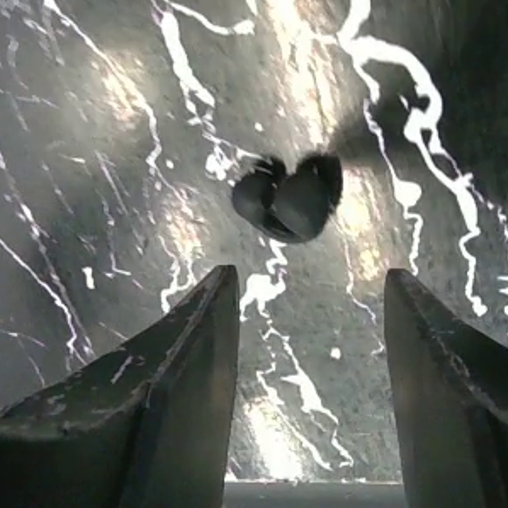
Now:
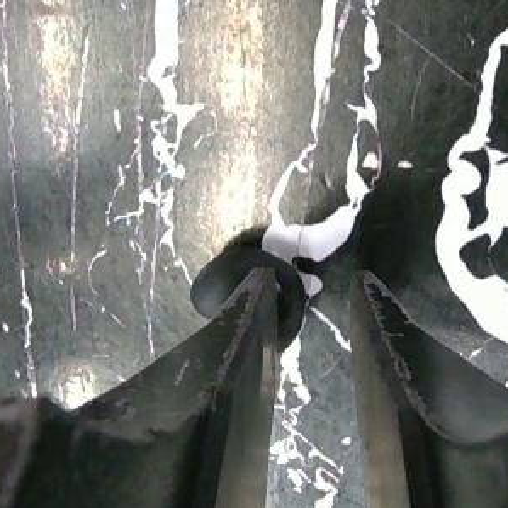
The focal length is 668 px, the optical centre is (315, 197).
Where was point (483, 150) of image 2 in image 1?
out of view
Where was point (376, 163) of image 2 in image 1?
out of view
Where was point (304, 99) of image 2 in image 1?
out of view
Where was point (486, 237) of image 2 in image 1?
out of view
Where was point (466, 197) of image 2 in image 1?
out of view
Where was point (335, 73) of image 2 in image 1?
out of view
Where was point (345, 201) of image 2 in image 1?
out of view
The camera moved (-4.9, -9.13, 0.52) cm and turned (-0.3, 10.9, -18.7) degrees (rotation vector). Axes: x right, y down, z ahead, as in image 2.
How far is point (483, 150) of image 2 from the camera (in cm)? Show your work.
Match in image 1: out of view, so can't triangulate
Depth by eye ≈ 13.6 cm
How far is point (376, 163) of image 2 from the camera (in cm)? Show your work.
Match in image 1: out of view, so can't triangulate
Depth by eye ≈ 14.3 cm
